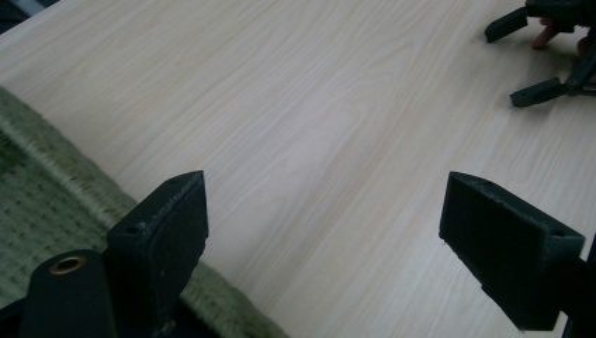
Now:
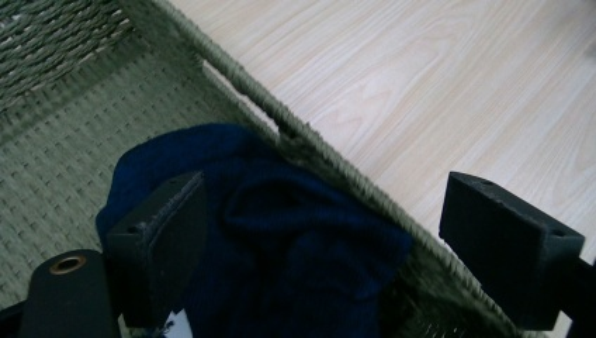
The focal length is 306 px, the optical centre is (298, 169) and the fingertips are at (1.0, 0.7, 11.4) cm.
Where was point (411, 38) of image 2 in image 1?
[332, 102]
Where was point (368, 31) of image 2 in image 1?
[289, 99]
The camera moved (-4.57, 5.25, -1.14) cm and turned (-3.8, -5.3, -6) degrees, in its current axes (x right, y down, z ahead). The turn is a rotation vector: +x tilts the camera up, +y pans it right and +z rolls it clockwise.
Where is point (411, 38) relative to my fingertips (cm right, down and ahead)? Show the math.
In image 1: (332, 102)
Lens distortion: small
Without the rotation = (332, 102) rotated by (3.8, 5.3, 6) degrees = (370, 85)
Disparity in y = 85 − 38 = 47 px
Pixels from centre = 85 − 169 = -84 px
Depth = (focal length × move down − pixels from centre × move ahead) / disparity = (306 × 5.25 − (-84) × (-1.14)) / 47 = (1606.5 − 95.76) / 47 = 1510.74 / 47 = 32.1 cm
Right of the camera = (x − centre x) × depth / focal length = (411 − 298) × 32.1 / 306 = 11.9 cm
Down from the camera = (y − centre y) × depth / focal length = (38 − 169) × 32.1 / 306 = -13.7 cm
Offset = (right, down, depth) − fingertips = (11.9, -13.7, 32.1) − (1.0, 0.7, 11.4) = (10.9, -14.4, 20.7) cm
Would closing now pinch that exact spot? no
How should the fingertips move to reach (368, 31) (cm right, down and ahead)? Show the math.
In image 1: (289, 99)
Lens distortion: small
Without the rotation = (289, 99) rotated by (3.8, 5.3, 6) degrees = (326, 78)
Disparity in y = 78 − 31 = 47 px
Pixels from centre = 78 − 169 = -91 px
Depth = (focal length × move down − pixels from centre × move ahead) / disparity = (306 × 5.25 − (-91) × (-1.14)) / 47 = (1606.5 − 103.74) / 47 = 1502.76 / 47 = 32.0 cm
Right of the camera ≈ 7.5 cm
Down from the camera ≈ -14.5 cm
Offset = (right, down, depth) − fingertips = (7.5, -14.5, 32.0) − (1.0, 0.7, 11.4) = (6.5, -15.2, 20.6) cm
Would closing now pinch that exact spot? no
